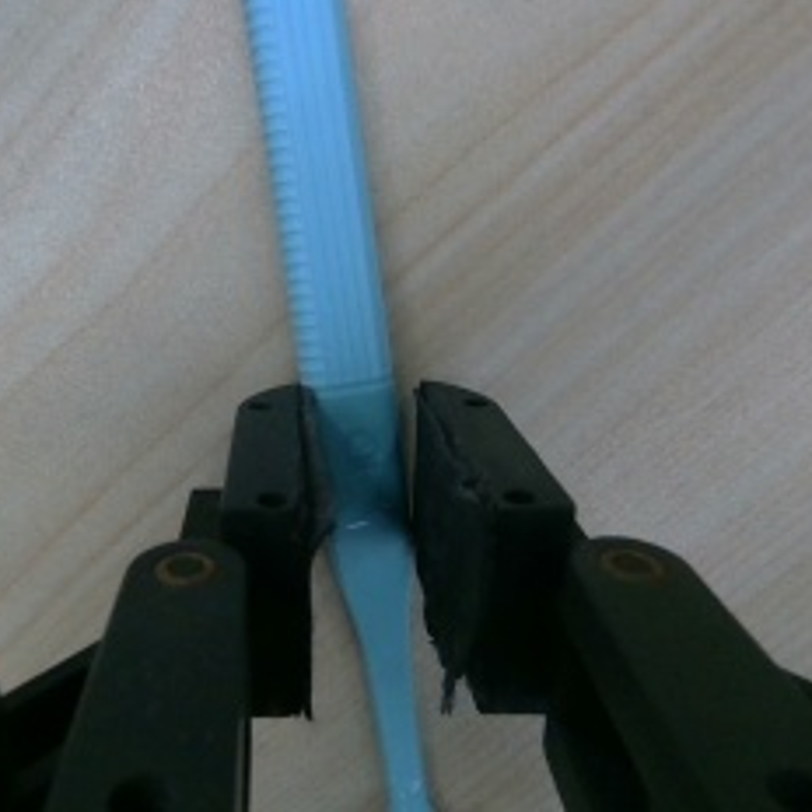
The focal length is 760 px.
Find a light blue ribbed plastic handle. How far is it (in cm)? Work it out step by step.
Location: (358, 379)
Opposite edges: (315, 394), (395, 383)
Apparent size = √((395 − 315)² + (394 − 383)²) = 81 px
Physical size ≈ 1.0 cm
Distance = focal length × physical size ÷ apparent size = 760 × 1.0 ÷ 81 = 9.4 cm
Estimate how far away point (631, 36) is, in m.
0.10
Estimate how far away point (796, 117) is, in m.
0.10
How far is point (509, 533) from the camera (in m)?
0.07
